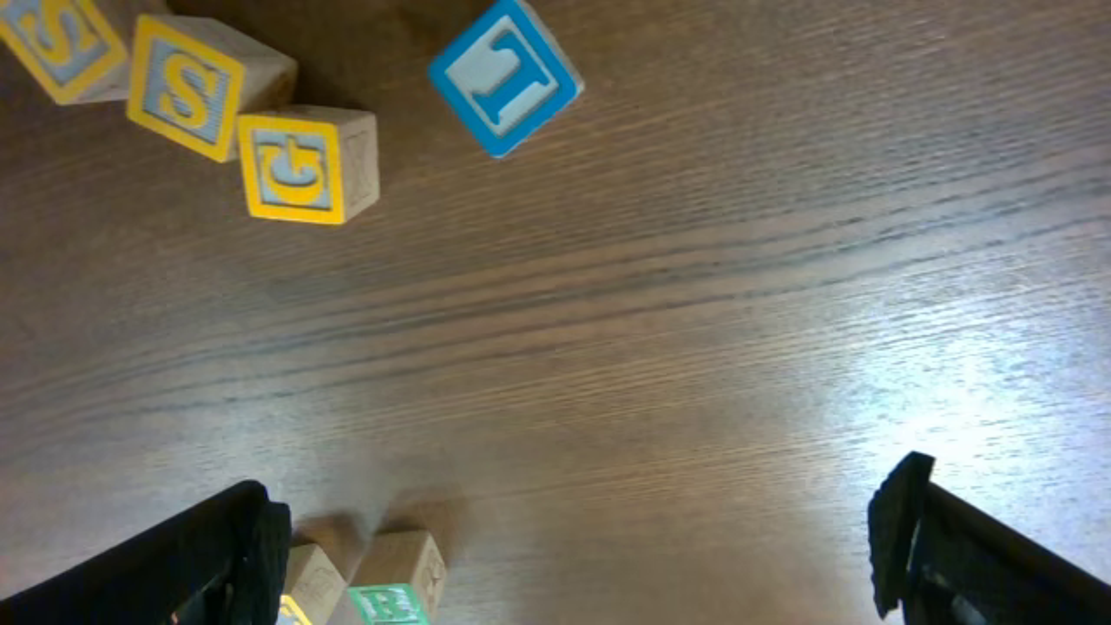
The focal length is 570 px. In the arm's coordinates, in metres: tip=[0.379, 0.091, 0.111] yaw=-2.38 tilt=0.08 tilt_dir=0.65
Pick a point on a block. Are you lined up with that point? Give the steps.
Block: pixel (210, 77)
Going straight down, the gripper lands at: (579, 273)
Offset right in the picture ~ -0.103 m
Offset up in the picture ~ 0.066 m
Picture right, in the arm's axes = (cos(yaw), sin(yaw)) = (cos(-2.38), sin(-2.38)) = (-0.724, -0.690)
Picture up, in the arm's axes = (-sin(yaw), cos(yaw)) = (0.690, -0.724)
Move = offset right * picture right + offset up * picture up = -0.103 * (-0.724, -0.690) + 0.066 * (0.690, -0.724) = (0.120, 0.023) m
New position = tip + move = (0.379, 0.091) + (0.120, 0.023) = (0.499, 0.114) m
Distance to move = sqrt(0.120**2 + 0.023**2) = 0.122 m
Lined up (within 0.02 m)? 0.122 >= 0.02, so no
